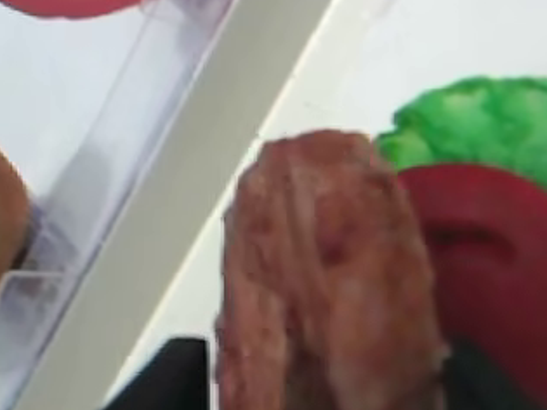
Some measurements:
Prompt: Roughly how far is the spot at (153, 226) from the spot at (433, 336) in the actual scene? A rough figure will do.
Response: 15 centimetres

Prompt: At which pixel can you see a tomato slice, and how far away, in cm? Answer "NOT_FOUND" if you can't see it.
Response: (539, 313), 14 centimetres

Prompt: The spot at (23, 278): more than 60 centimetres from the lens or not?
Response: No

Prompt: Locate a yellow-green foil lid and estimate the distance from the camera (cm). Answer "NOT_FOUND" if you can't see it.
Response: NOT_FOUND

